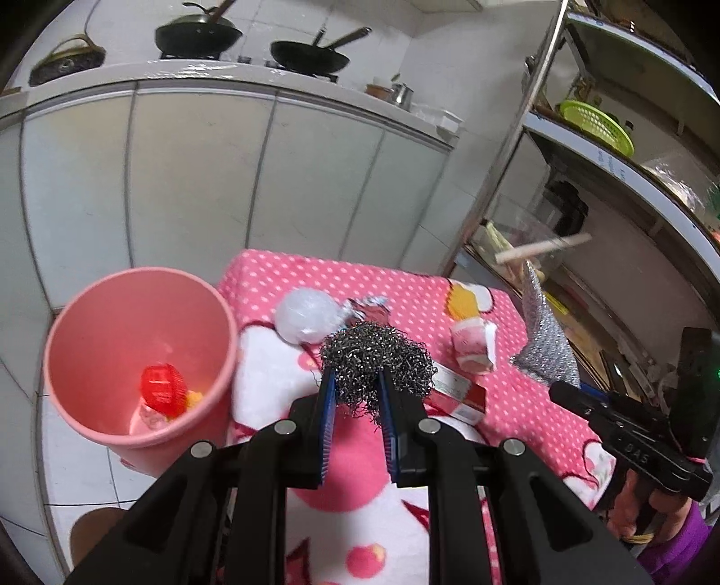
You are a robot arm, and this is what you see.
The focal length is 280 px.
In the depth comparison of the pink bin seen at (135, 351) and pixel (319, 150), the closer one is the pink bin seen at (135, 351).
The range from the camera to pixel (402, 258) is 135.6 cm.
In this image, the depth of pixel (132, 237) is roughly 59.0 cm.
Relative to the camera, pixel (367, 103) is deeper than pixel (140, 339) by 40.2 cm.
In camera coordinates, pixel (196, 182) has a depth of 61.8 cm.
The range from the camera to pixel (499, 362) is 37.7 cm.
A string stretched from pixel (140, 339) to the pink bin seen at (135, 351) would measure 2.3 cm.
